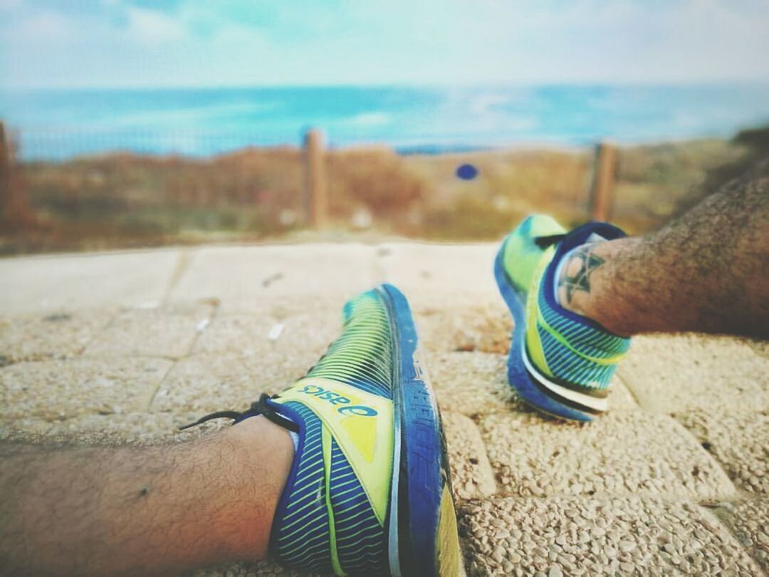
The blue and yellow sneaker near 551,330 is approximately eleven centimetres in width.
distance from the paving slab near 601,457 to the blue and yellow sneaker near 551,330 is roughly twelve centimetres
